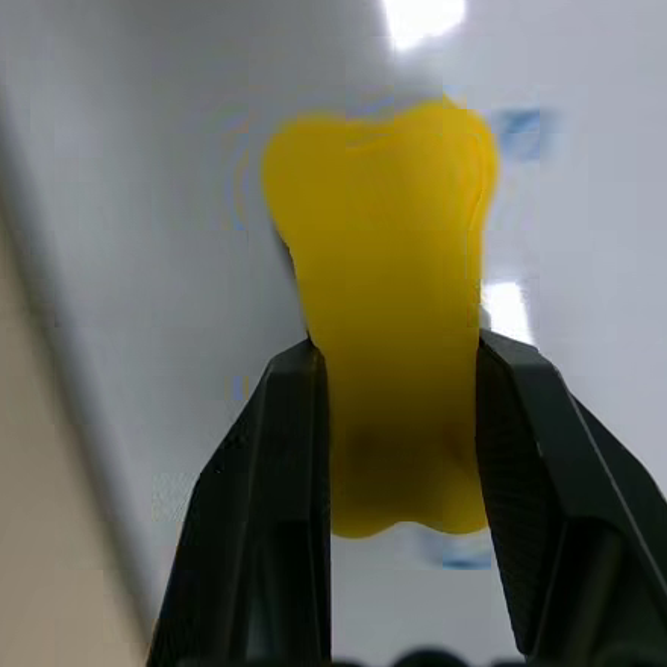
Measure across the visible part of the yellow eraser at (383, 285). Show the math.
True size ≈ 6.1 cm
Endpoints: (377, 120), (394, 523)
Size in the image = √((394 - 377)² + (523 - 120)²) = 403 px
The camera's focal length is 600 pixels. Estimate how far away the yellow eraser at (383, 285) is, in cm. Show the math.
Depth = focal length · true size / size in the image = 600 · 6.1 / 403 = 9.1 cm
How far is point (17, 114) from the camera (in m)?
0.107
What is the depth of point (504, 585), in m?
0.079
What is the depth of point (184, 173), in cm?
11.1
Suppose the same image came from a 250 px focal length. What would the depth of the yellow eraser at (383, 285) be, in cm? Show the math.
Depth = focal length · true size / size in the image = 250 · 6.1 / 403 = 3.8 cm
